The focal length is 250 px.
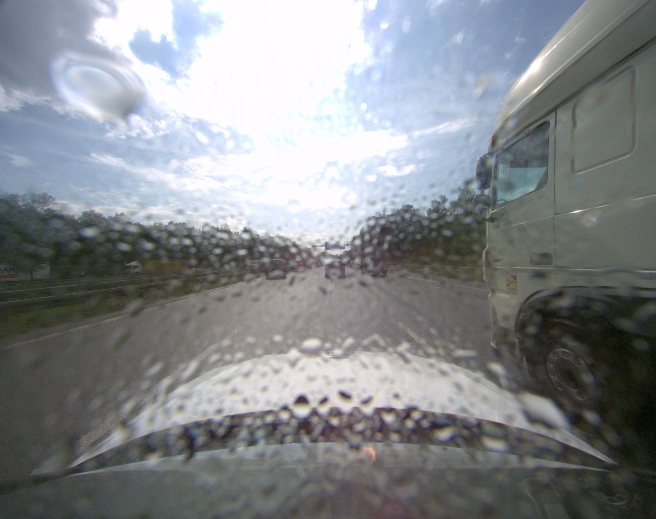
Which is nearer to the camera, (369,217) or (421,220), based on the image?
(421,220)

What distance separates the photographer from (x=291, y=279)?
20.0m

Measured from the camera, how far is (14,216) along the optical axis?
4306 centimetres

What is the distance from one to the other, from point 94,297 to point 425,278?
1772cm

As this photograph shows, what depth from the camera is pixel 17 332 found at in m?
5.38

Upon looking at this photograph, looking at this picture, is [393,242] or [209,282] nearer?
[209,282]

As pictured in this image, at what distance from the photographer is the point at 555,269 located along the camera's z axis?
92.7 inches

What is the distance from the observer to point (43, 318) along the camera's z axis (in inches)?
239

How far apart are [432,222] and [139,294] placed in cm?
6202

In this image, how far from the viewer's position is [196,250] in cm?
6078

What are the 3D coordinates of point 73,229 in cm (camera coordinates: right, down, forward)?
(-6213, -670, 5886)

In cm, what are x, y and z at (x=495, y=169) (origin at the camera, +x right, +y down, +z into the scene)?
(192, -103, 289)

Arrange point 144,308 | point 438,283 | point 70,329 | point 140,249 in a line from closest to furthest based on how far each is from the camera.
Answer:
1. point 70,329
2. point 144,308
3. point 438,283
4. point 140,249

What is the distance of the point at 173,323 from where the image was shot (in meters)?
6.17

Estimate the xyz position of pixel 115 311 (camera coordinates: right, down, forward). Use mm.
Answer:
(-6913, 1671, 7797)

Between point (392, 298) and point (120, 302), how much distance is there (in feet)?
31.1

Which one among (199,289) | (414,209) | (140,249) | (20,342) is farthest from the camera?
(140,249)

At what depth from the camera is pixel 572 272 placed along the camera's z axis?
86.0 inches

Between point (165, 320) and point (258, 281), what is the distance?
1207 centimetres

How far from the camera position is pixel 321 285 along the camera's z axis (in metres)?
14.6

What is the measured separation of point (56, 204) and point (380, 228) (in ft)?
260

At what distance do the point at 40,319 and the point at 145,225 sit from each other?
87.5 m

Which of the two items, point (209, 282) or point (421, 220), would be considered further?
point (421, 220)
